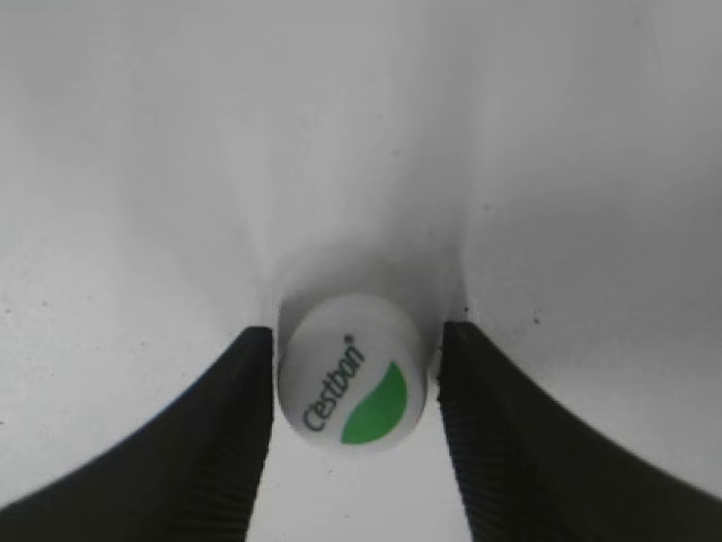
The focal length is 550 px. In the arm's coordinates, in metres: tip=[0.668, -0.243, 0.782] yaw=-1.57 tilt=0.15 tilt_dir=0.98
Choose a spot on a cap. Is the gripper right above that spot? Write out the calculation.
Cap: at (351, 387)
Spot straight below the gripper: (358, 366)
Offset right in the picture ≈ 0.000 m
Offset up in the picture ≈ 0.004 m
Picture right, in the arm's axes = (cos(yaw), sin(yaw)) = (cos(-1.57), sin(-1.57)) = (0.001, -1.000)
Picture up, in the arm's axes = (-sin(yaw), cos(yaw)) = (1.000, 0.001)
Move = offset right × picture right + offset up × picture up = 0.000 × (0.001, -1.000) + 0.004 × (1.000, 0.001) = (0.004, 0.000) m
Goal = tip + move = (0.668, -0.243) + (0.004, 0.000) = (0.672, -0.243) m
Length of the move = √(0.004² + 0.000²) = 0.004 m
Lined up (within 0.02 m)? 0.004 < 0.02, so yes
